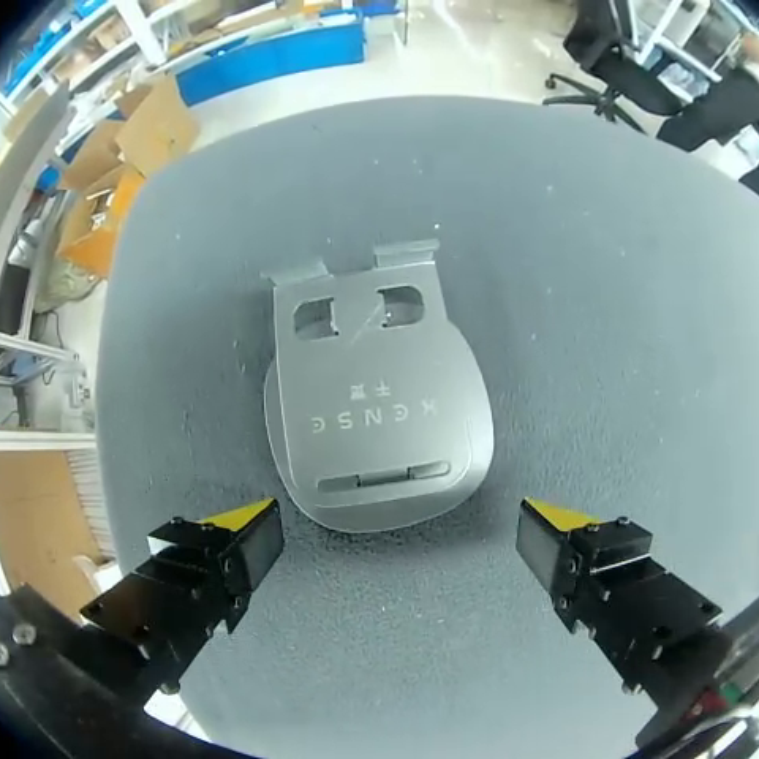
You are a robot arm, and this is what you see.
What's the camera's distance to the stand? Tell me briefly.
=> Approximately 10.5 cm.
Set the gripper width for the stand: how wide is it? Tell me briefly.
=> roughly 8.8 cm
